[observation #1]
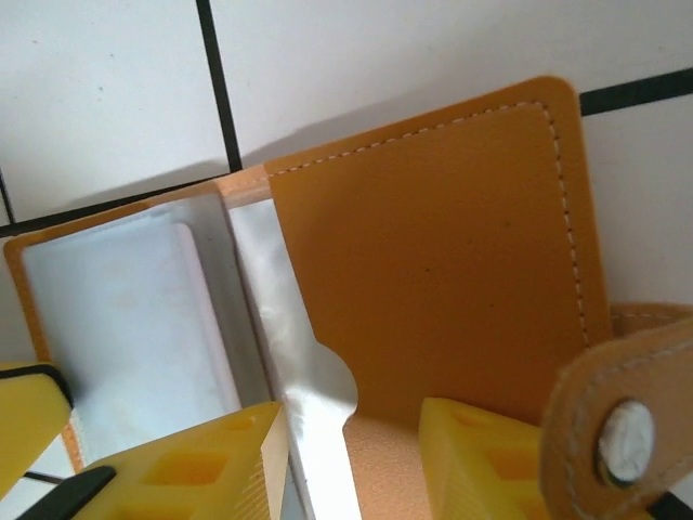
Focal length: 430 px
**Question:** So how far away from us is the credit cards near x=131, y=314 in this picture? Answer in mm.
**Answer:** 106

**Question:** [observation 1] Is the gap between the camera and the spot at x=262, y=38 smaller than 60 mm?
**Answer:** no

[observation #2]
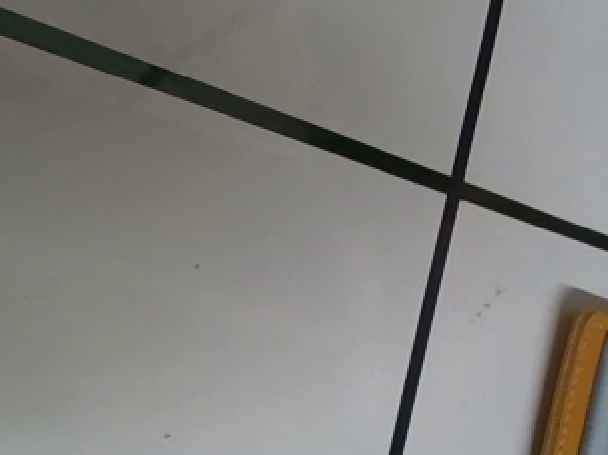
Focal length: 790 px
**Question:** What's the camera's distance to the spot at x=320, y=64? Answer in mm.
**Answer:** 149

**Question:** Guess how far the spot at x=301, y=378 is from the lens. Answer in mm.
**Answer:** 151

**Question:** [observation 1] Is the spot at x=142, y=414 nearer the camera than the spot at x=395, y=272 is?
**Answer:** no

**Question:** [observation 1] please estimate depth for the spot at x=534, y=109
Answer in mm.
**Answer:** 67

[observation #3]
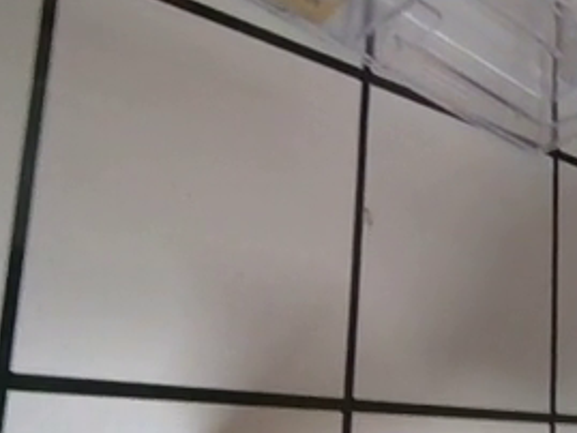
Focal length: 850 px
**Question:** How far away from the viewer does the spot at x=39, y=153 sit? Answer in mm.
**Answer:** 196

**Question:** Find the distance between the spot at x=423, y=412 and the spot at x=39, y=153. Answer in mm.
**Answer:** 139

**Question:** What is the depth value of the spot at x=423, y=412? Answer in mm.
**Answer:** 259

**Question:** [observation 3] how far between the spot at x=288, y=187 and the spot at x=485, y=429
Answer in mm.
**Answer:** 109

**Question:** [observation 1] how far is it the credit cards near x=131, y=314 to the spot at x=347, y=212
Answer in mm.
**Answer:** 62

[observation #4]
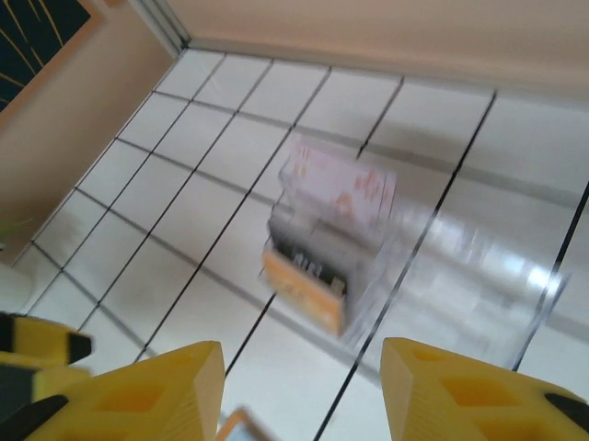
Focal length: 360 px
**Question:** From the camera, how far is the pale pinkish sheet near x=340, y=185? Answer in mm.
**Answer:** 263

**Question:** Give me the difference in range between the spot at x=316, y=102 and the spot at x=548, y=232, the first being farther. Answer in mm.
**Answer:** 163

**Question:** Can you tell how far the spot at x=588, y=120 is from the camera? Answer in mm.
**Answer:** 315

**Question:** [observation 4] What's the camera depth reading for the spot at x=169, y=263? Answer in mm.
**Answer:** 419

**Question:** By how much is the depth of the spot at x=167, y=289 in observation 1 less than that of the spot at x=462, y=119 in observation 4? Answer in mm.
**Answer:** 261

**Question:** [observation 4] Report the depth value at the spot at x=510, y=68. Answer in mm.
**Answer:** 361

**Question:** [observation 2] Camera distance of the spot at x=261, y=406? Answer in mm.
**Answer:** 147

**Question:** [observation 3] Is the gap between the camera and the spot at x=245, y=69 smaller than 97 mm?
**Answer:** no

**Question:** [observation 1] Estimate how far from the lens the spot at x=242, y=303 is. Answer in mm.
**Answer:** 102

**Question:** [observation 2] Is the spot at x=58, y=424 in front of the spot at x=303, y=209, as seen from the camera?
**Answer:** yes

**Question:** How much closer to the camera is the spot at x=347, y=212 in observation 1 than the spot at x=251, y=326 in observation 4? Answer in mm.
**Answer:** 260

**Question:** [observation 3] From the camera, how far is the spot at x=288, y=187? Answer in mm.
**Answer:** 238

